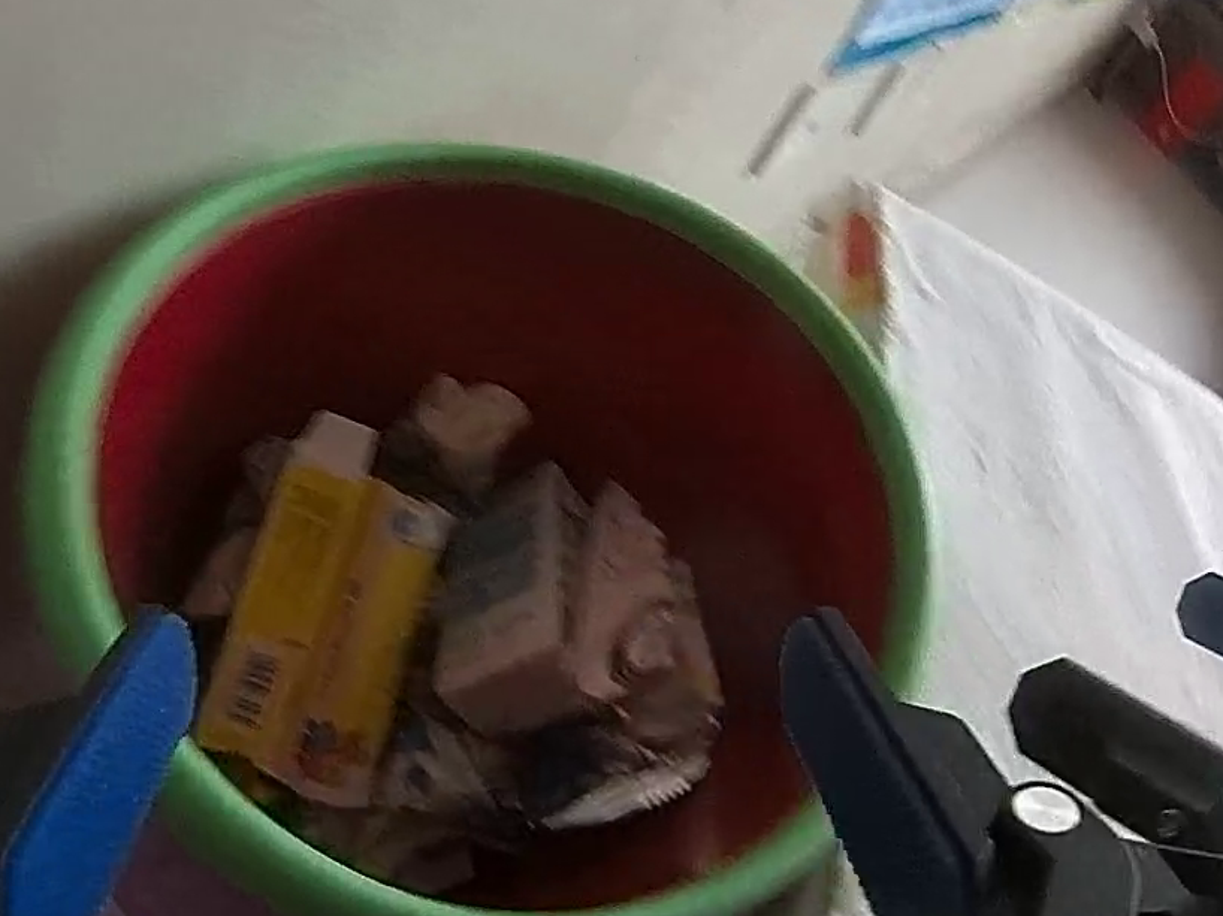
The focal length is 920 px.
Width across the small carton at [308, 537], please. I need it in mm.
roughly 37 mm
